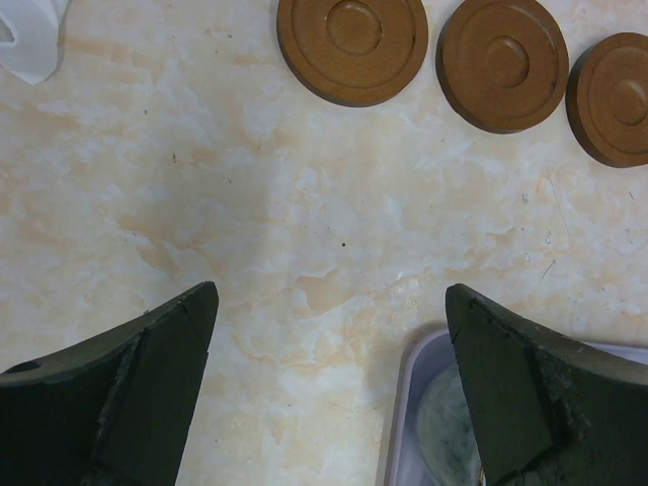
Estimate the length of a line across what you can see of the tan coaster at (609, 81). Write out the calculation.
Actual size ≈ 10.1 cm
Edges: (606, 38), (606, 164)
Size in the image = 164 − 38 = 126 px
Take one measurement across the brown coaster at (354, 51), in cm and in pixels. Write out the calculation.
Actual size ≈ 10.4 cm
Edges: (282, 53), (425, 53)
Size in the image = 425 − 282 = 143 px
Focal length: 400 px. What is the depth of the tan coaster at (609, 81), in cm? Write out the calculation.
Distance from the camera = focal length × actual size / size in the image = 400 × 10.1 / 126 = 32.1 cm
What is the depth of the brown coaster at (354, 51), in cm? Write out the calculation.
Distance from the camera = focal length × actual size / size in the image = 400 × 10.4 / 143 = 29.1 cm
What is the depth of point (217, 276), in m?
0.26
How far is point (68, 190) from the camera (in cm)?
24.6
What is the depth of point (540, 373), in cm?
8.2
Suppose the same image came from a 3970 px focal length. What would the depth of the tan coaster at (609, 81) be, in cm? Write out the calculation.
Distance from the camera = focal length × actual size / size in the image = 3970 × 10.1 / 126 = 318.2 cm
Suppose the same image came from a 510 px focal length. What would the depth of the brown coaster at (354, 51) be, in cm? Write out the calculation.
Distance from the camera = focal length × actual size / size in the image = 510 × 10.4 / 143 = 37.1 cm
